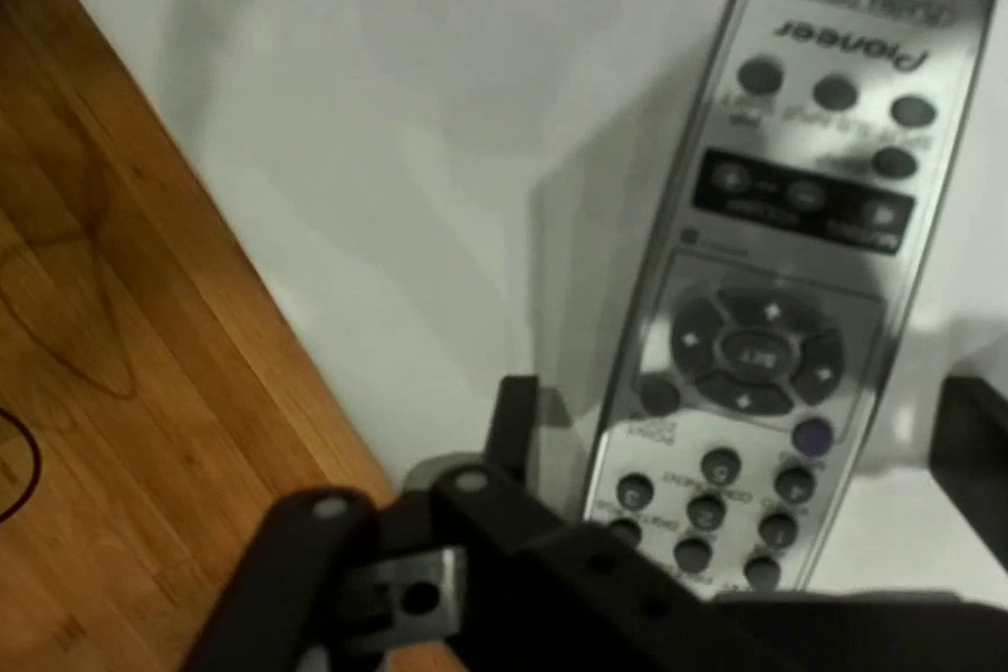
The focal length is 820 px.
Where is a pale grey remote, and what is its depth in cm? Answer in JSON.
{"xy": [795, 221], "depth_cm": 13.3}
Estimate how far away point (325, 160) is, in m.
0.17
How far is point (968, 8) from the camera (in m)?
0.13
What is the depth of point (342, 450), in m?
0.80
